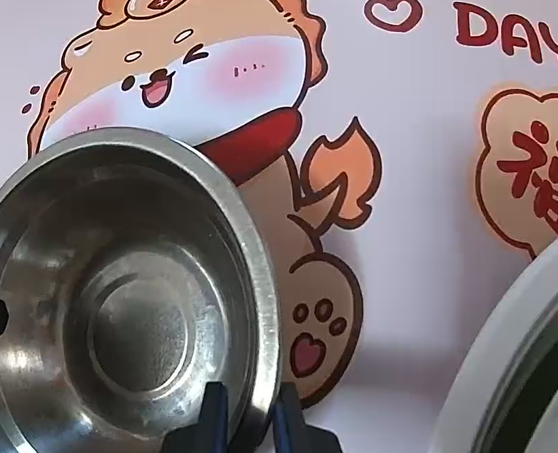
Question: Report the depth value at the surface at (508, 214). Measure in millimetres.
Answer: 153 millimeters

Question: Of the surface at (515, 291) and the surface at (325, 17), which sits deeper in the scene?
Answer: The surface at (325, 17)

Question: Depth-wise, the surface at (525, 418) or the surface at (450, 153): which comes first?
Answer: The surface at (525, 418)

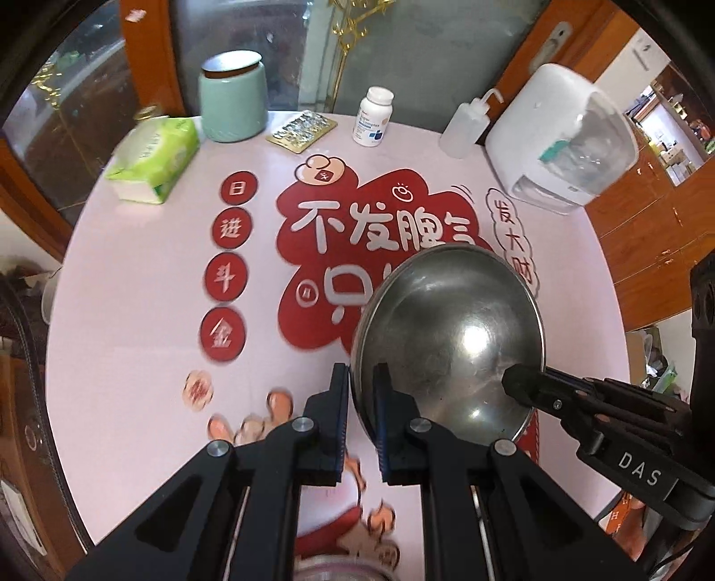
Question: Report the depth value at the surface at (273, 233). Measure in millimetres.
Answer: 324 millimeters

Question: Of the surface at (327, 217) and the surface at (426, 367), which sits deeper in the scene?
Answer: The surface at (327, 217)

Question: Depth-wise, the surface at (228, 343) or the surface at (296, 198): which comes first?
Answer: The surface at (228, 343)

